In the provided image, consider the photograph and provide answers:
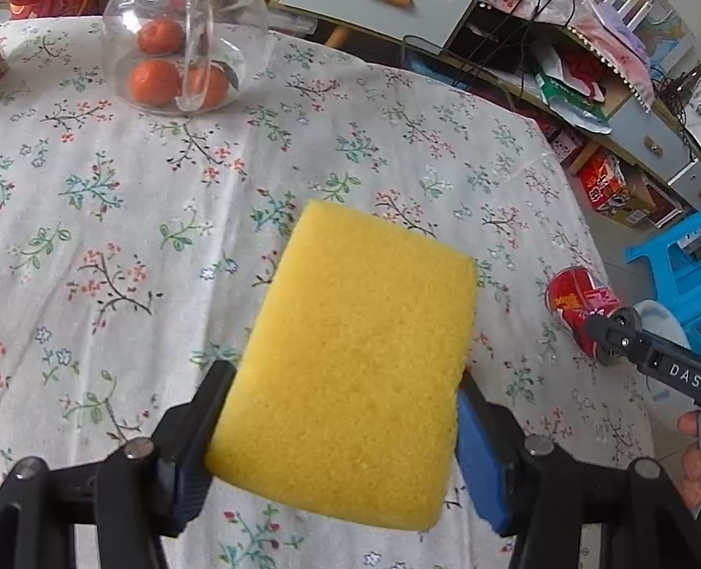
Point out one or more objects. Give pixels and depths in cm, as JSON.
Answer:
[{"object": "table", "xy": [92, 225], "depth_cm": 20.3}, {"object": "yellow sponge", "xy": [352, 374], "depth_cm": 10.0}]

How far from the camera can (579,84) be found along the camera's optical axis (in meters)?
0.851

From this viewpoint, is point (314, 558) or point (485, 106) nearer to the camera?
point (314, 558)

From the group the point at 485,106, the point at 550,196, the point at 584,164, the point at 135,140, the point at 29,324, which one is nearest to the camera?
the point at 29,324

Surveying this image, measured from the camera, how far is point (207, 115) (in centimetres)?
27.2

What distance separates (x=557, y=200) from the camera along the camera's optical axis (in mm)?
413

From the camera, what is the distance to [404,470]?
0.303ft

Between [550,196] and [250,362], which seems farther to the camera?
[550,196]

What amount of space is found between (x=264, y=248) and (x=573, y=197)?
389mm

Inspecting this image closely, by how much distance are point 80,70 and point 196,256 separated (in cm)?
21.9

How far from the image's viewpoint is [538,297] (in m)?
0.326

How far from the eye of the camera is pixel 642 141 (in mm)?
935

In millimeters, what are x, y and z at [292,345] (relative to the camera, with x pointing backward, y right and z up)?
(-100, -15, -16)

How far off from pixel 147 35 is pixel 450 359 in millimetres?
263

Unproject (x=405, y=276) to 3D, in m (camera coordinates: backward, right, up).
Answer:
(-0.118, 0.016, 0.002)

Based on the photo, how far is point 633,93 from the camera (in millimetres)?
767

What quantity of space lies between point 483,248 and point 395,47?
673mm

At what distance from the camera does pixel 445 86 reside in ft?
1.416
